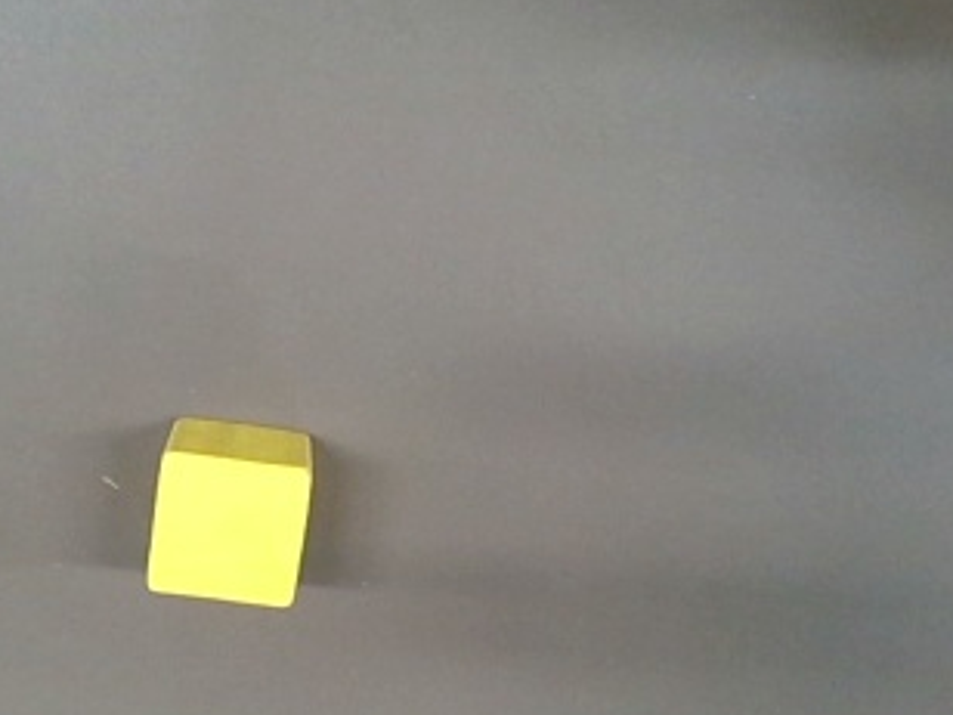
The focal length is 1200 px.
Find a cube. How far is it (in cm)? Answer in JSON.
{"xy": [233, 512], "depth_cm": 39.3}
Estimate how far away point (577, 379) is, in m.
0.432
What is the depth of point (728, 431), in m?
0.436
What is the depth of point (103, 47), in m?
0.406
